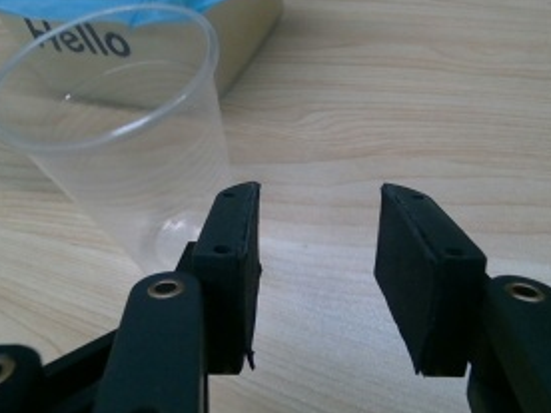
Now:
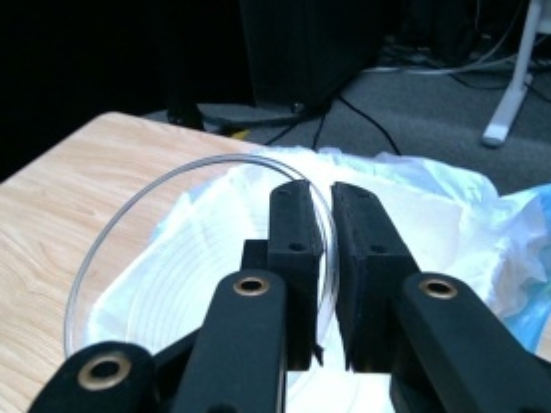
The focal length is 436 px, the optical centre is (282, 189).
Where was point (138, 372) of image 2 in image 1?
on the gripper
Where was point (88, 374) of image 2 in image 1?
on the gripper
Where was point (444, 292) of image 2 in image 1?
on the gripper
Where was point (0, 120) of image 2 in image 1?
out of view
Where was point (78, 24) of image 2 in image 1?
out of view
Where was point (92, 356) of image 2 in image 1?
on the gripper
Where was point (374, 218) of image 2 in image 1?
on the gripper
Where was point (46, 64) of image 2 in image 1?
out of view
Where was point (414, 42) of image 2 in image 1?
out of view
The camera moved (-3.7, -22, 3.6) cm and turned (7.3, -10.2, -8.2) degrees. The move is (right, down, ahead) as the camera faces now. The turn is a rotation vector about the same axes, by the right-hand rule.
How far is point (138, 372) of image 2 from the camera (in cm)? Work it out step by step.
Match in image 1: it moves with the camera, so can't triangulate
Depth ≈ 5.6 cm
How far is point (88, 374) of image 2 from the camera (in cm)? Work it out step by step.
Match in image 1: it moves with the camera, so can't triangulate
Depth ≈ 5.6 cm
